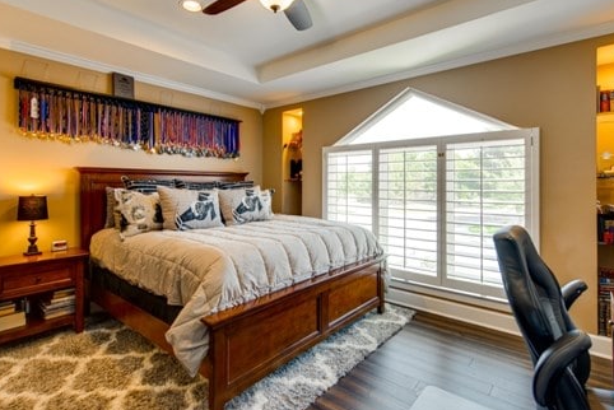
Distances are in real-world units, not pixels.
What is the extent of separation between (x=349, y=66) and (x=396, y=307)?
2.52m

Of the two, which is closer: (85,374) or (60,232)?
(85,374)

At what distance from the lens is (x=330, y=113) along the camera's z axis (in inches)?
169

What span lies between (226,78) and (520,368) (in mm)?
3697

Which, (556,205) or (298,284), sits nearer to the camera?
(298,284)

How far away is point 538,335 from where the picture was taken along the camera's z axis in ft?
4.25

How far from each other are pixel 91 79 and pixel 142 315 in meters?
2.35

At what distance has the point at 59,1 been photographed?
2.29m

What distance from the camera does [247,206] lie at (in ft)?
11.6

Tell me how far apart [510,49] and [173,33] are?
3.03 meters

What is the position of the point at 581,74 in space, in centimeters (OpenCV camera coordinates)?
(216, -104, 269)

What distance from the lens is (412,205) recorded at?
3570mm

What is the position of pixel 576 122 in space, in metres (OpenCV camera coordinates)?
(2.13, -0.66, 2.74)

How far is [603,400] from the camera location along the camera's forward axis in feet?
4.87

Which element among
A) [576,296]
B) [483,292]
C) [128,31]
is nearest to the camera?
[576,296]

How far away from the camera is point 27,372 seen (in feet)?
7.51

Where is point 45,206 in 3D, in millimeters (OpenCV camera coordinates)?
(-2137, 9, 2689)

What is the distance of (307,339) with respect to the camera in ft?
8.25

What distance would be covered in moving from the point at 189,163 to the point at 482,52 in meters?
3.33

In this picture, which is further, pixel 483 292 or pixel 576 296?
pixel 483 292

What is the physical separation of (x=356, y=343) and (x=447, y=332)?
0.86m

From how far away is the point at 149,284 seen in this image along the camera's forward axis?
2311 mm

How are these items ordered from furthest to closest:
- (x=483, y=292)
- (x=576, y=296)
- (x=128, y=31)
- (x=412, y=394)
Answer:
(x=483, y=292) → (x=128, y=31) → (x=412, y=394) → (x=576, y=296)
